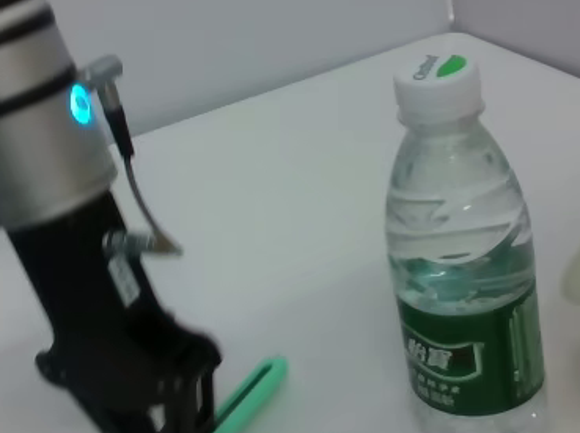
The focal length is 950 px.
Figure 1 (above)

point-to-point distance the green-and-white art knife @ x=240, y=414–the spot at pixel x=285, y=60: 0.476 m
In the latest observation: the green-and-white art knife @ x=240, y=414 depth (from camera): 0.461 m
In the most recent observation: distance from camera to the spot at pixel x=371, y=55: 0.901 m
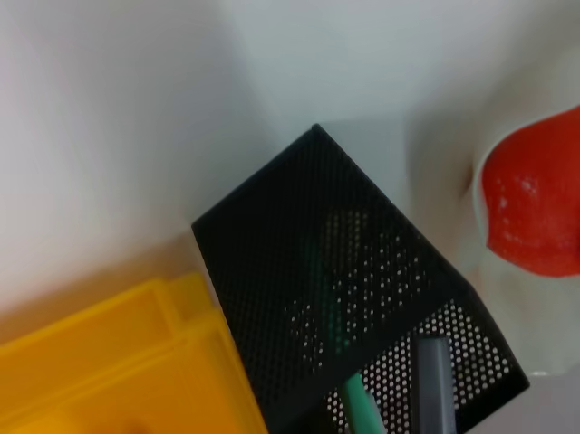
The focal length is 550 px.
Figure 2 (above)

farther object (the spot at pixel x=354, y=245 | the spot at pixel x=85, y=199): The spot at pixel x=85, y=199
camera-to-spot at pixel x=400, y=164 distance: 0.261 m
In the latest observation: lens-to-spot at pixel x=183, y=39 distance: 0.194 m
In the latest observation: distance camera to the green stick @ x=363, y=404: 0.204 m
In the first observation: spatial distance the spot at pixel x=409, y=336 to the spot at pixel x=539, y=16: 0.463 m
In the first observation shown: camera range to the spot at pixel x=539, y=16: 0.790 m
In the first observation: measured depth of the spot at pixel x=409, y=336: 0.411 m
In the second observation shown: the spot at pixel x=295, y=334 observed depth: 0.171 m
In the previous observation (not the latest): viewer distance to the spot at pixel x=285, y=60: 0.872 m
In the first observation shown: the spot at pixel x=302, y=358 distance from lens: 0.512 m
